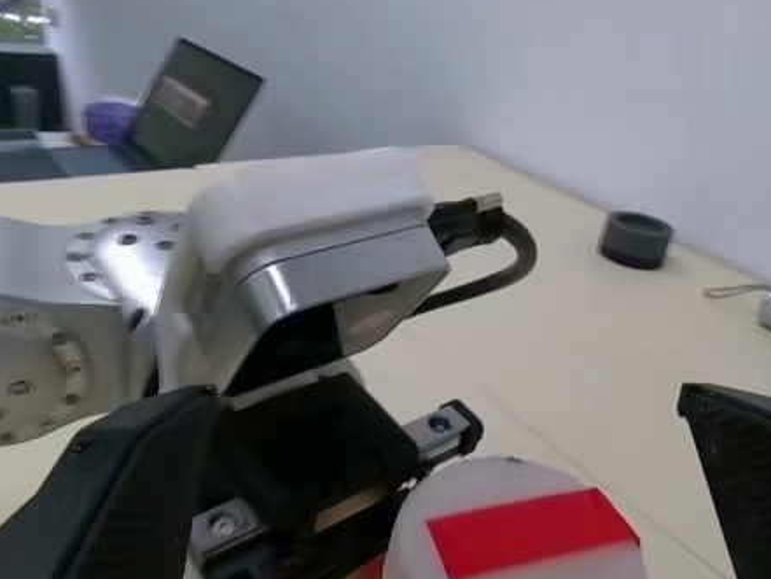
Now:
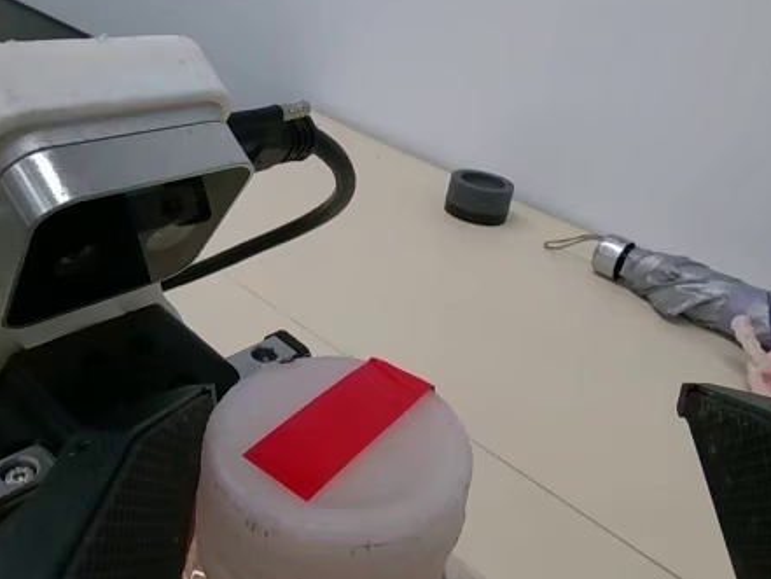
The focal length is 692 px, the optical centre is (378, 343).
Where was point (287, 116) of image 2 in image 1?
[480, 208]
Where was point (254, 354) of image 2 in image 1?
[430, 423]
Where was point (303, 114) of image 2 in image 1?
[495, 205]
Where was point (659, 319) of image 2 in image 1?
out of view
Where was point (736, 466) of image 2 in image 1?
on the gripper
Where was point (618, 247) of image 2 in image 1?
out of view
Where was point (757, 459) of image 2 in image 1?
on the gripper
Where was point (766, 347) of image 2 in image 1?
out of view
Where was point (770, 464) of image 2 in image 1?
on the gripper
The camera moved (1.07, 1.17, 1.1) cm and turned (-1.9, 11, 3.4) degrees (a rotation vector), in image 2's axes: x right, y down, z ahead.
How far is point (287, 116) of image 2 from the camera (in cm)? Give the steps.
Match in image 1: (480, 208)
Lens distortion: small
Corrected for the turn = (480, 208) rotated by (1.9, -11, -3.4) degrees = (338, 183)
Disparity in y = 183 - 116 = 67 px
Pixels from centre = 183 - 343 = -160 px
Depth = (focal length · move down - pixels from centre · move ahead) / disparity = (692 · 1.17 - (-160) · 1.1) / 67 = (809.64 - (-176)) / 67 = 985.64 / 67 = 14.7 cm
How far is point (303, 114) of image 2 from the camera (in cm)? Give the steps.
Match in image 1: (495, 205)
Lens distortion: small
Corrected for the turn = (495, 205) rotated by (1.9, -11, -3.4) degrees = (352, 180)
Disparity in y = 180 - 114 = 66 px
Pixels from centre = 180 - 343 = -163 px
Depth = (focal length · move down - pixels from centre · move ahead) / disparity = (692 · 1.17 - (-163) · 1.1) / 66 = (809.64 - (-179.3)) / 66 = 988.94 / 66 = 15.0 cm
